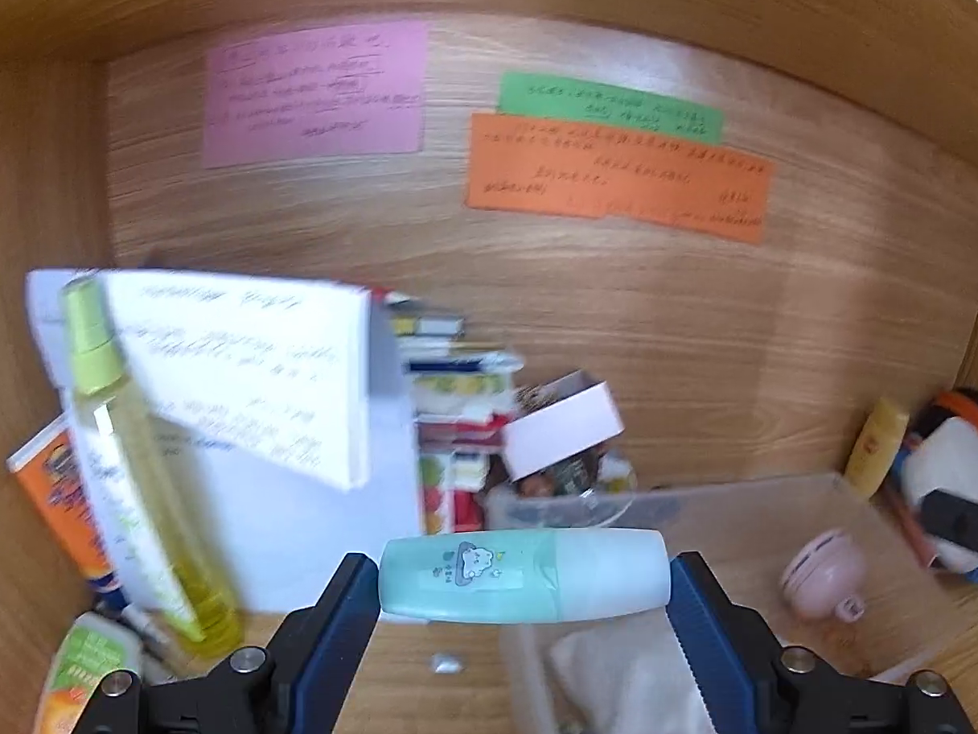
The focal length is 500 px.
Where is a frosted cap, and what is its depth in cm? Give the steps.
Location: (612, 575)
Endpoints: (611, 528), (615, 616)
Apparent size = √((615 − 611)² + (616 − 528)²) = 88 px
Real size ≈ 2.0 cm
Depth = focal length × real size ÷ apparent size = 500 × 2.0 ÷ 88 = 11.4 cm
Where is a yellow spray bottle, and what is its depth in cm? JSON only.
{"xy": [137, 469], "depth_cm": 16.7}
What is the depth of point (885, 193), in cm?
29.0
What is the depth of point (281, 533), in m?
0.237
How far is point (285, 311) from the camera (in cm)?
13.4
